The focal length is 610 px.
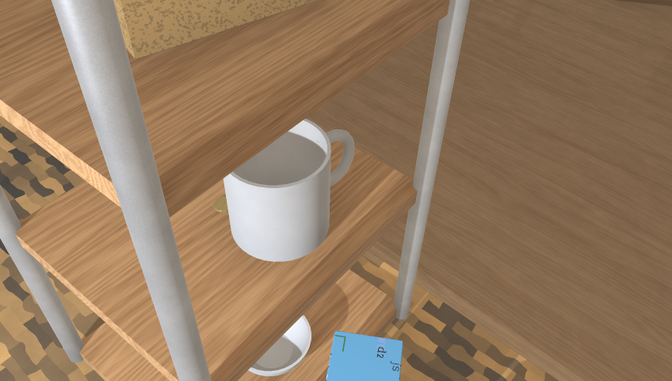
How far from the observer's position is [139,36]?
0.364m

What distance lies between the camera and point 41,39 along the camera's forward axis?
0.386 meters

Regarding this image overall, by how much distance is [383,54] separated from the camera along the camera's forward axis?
40.4 cm

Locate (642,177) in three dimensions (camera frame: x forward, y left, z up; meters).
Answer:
(2.237, -1.120, 0.048)

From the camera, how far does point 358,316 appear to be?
28.62 inches

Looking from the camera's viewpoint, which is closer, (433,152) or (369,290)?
(433,152)

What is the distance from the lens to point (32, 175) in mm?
902

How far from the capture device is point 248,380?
2.187 ft

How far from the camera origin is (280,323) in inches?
18.98

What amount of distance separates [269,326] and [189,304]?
14.5 cm

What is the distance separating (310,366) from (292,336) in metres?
0.039

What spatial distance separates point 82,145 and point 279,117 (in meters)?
0.104

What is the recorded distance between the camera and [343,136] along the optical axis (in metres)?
0.528

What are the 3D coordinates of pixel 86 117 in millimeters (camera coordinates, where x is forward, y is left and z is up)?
(334, 136, 40)

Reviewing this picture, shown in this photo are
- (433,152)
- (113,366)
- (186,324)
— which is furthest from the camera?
(113,366)

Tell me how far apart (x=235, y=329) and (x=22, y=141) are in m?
0.655

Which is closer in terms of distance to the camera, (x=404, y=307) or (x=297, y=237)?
(x=297, y=237)

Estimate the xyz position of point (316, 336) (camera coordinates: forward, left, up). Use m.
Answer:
(0.706, 0.022, -0.169)

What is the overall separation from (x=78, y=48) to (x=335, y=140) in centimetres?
32.2

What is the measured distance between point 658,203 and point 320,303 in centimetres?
182.0

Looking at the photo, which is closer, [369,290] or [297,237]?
[297,237]

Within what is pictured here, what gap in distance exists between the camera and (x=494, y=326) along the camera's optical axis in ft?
5.850

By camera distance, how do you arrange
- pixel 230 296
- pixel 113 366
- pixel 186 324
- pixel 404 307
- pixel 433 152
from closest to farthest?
pixel 186 324
pixel 230 296
pixel 433 152
pixel 113 366
pixel 404 307
